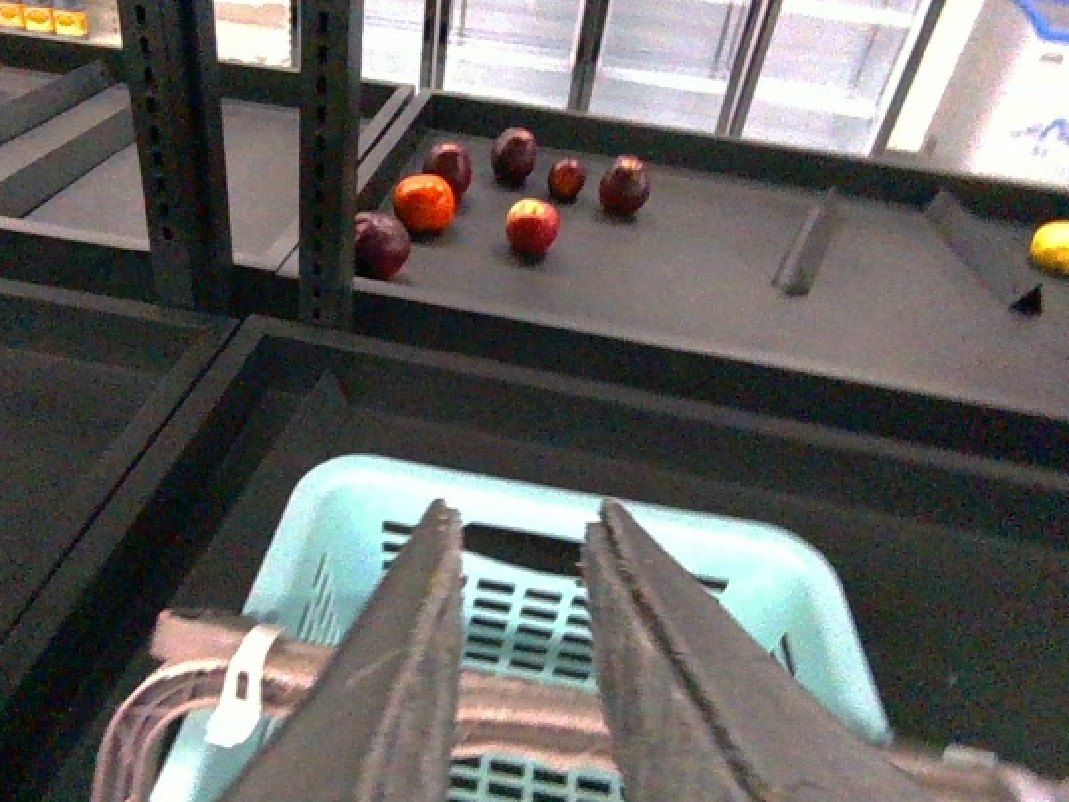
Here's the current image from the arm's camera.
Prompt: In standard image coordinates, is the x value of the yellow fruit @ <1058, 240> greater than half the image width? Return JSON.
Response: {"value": "yes"}

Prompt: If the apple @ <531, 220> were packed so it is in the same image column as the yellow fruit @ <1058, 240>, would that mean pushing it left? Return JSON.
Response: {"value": "no"}

